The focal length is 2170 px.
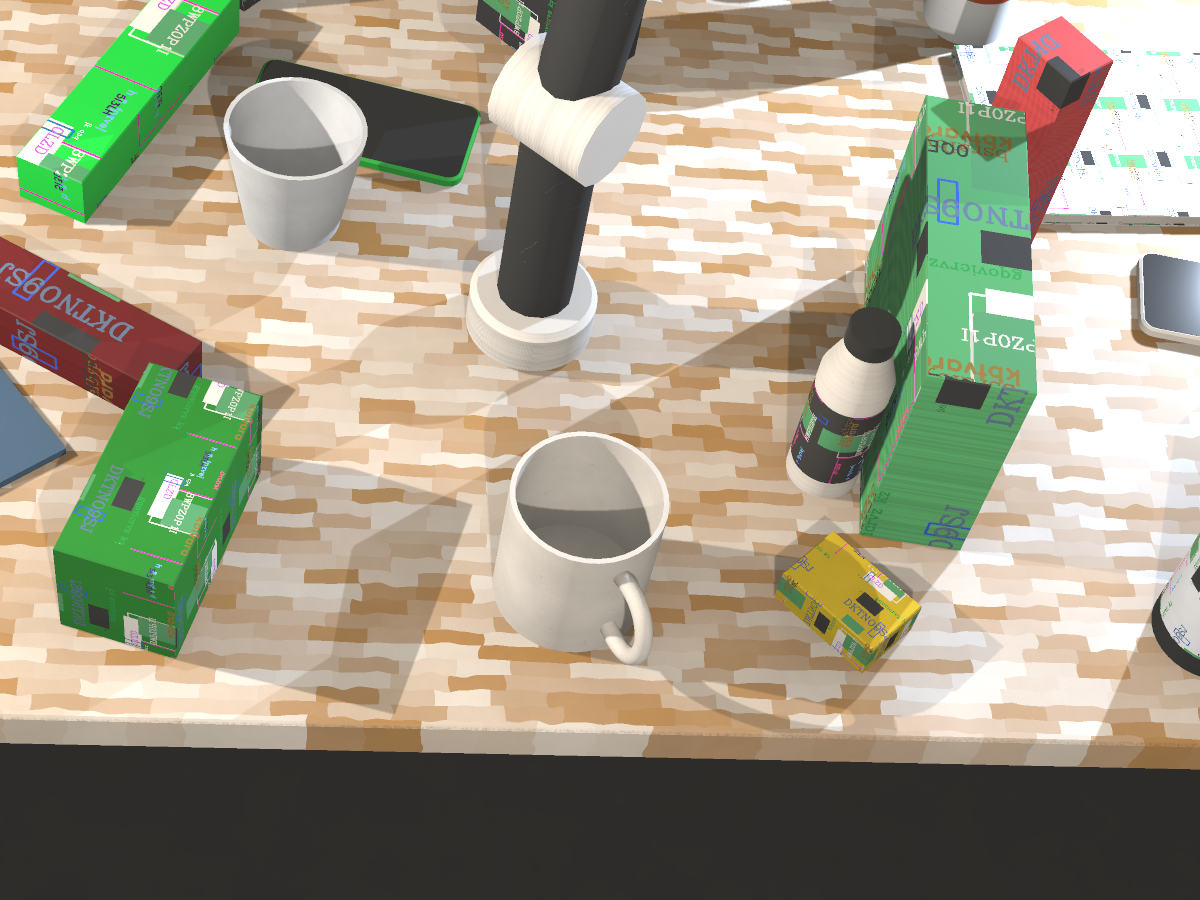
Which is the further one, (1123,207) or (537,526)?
(1123,207)

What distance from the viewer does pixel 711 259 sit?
1.402 meters

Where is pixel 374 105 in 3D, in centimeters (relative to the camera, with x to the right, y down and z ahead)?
(-14.8, -22.6, 142.9)

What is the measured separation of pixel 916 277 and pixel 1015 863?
113.7 cm

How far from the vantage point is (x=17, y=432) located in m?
1.240

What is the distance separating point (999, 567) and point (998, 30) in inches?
18.14

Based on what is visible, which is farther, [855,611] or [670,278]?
[670,278]

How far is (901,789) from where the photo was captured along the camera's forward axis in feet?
7.383

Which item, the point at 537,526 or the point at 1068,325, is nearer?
the point at 537,526

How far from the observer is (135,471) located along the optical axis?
3.780 ft

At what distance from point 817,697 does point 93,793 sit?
1.110 m

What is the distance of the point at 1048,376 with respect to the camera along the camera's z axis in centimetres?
138.3

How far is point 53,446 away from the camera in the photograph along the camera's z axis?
1.238m

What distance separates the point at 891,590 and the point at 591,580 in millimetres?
189

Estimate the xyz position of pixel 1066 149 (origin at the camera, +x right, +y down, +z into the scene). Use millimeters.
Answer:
(290, -187, 1352)

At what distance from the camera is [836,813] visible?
222.3 cm

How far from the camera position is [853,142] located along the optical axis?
1.484 m
